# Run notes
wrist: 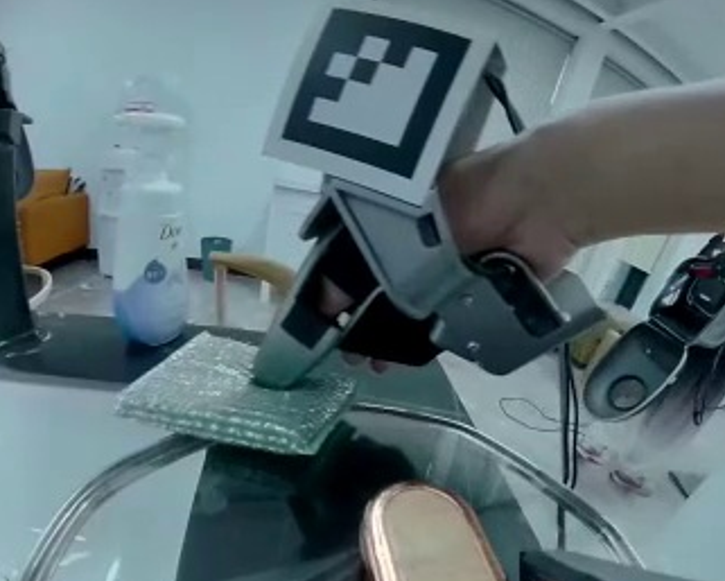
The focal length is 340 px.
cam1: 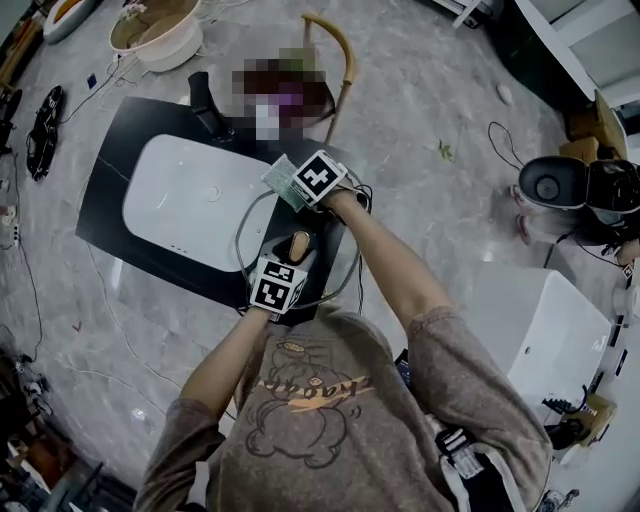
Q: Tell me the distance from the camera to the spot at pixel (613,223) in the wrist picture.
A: 104 mm
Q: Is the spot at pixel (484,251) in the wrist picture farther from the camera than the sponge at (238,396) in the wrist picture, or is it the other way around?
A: the sponge at (238,396) in the wrist picture
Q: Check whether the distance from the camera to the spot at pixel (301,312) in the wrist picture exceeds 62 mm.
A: yes
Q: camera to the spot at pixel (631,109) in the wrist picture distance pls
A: 88 mm
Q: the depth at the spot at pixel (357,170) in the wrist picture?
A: 115 mm
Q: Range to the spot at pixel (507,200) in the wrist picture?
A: 120 mm
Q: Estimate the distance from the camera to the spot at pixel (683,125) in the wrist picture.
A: 77 mm
